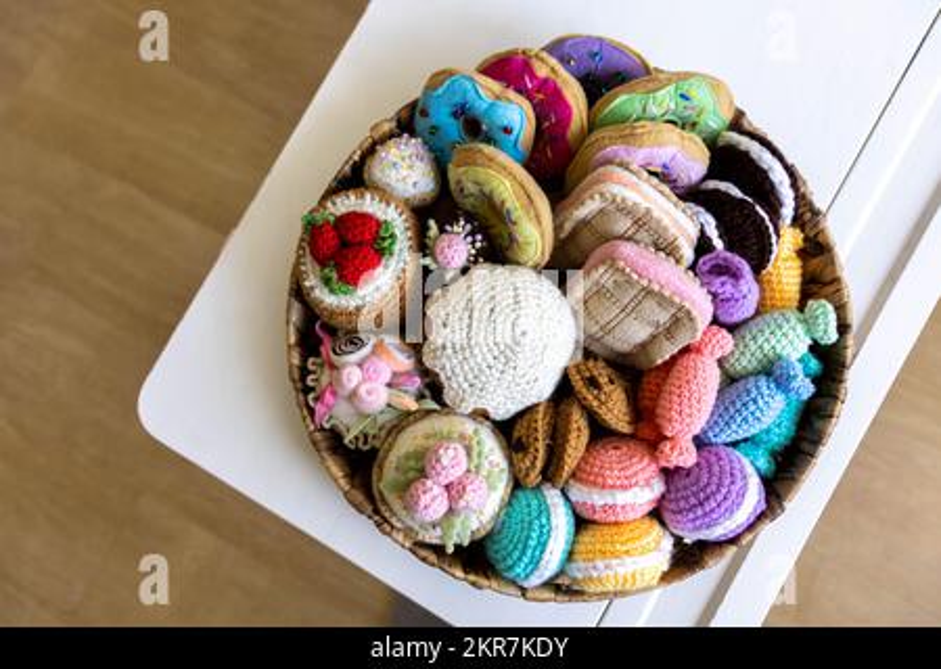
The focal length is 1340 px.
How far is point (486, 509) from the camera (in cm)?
75.9
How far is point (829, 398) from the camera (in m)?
0.786
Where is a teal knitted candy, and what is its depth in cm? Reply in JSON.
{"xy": [778, 427], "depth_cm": 78.7}
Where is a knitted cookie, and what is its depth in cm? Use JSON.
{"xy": [498, 339], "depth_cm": 74.8}
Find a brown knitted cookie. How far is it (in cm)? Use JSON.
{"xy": [532, 442], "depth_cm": 76.9}
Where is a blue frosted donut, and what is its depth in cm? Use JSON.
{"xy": [473, 116], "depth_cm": 76.5}
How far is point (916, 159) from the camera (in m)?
0.852
